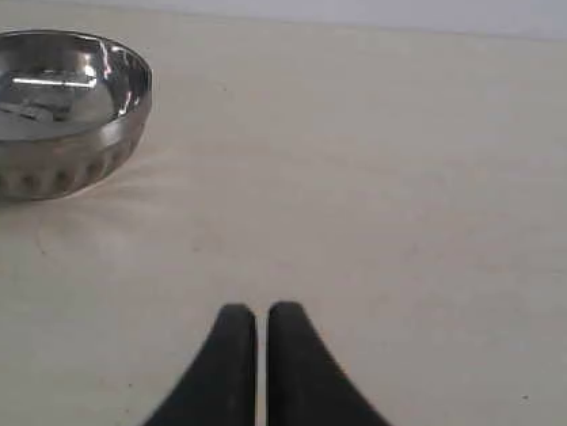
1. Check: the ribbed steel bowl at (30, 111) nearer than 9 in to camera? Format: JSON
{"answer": false}
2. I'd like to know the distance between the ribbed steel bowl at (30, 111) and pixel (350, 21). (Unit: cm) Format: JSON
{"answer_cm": 36.0}
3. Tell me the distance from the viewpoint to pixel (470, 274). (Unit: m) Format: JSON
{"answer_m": 0.396}
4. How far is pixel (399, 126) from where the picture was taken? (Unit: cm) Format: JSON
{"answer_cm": 52.3}
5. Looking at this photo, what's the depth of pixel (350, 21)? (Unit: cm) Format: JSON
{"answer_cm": 67.0}
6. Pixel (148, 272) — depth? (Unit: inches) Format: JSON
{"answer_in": 14.5}
